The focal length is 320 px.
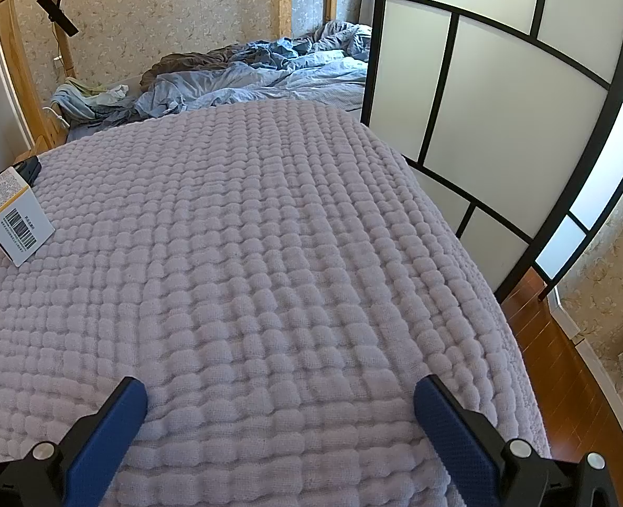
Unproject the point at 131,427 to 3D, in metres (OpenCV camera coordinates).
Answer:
(-0.057, 0.054, 0.080)

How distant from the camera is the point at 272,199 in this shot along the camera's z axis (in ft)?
0.57

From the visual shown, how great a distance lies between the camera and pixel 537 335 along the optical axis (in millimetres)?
1073

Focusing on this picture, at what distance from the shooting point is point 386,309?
0.423 ft

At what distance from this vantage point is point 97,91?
1457mm

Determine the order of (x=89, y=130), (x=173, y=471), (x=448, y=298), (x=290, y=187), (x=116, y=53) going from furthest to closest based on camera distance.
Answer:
1. (x=116, y=53)
2. (x=89, y=130)
3. (x=290, y=187)
4. (x=448, y=298)
5. (x=173, y=471)

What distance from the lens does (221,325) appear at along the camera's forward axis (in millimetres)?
119

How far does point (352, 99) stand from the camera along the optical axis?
1.14 m

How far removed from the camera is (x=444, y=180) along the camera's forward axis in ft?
3.13

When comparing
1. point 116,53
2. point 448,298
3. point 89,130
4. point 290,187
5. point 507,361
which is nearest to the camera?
point 507,361

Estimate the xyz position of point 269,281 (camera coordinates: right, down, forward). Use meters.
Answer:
(-0.017, 0.012, 0.135)

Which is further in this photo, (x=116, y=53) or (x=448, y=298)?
(x=116, y=53)

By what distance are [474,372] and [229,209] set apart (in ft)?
0.46

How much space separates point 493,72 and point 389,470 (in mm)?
892

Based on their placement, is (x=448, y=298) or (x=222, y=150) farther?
(x=222, y=150)

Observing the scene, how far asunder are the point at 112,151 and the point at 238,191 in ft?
0.43

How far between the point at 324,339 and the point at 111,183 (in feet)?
0.57

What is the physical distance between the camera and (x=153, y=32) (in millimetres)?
1713

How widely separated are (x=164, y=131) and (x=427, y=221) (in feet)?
0.69

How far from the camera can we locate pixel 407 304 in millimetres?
131

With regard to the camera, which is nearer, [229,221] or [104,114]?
[229,221]

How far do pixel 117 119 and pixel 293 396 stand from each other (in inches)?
57.18

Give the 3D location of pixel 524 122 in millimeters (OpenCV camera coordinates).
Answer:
(550, -355, 652)
